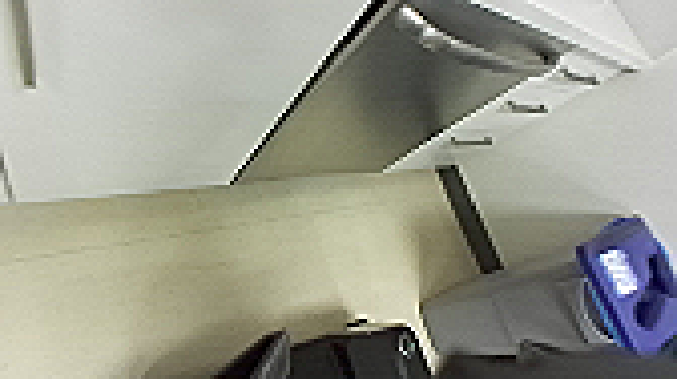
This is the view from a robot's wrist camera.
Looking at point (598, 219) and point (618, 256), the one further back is point (598, 219).
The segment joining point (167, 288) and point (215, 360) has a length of 226 mm.
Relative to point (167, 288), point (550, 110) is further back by 452 mm.
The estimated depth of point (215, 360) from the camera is 943 mm.
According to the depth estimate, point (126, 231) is 950 mm from the camera.
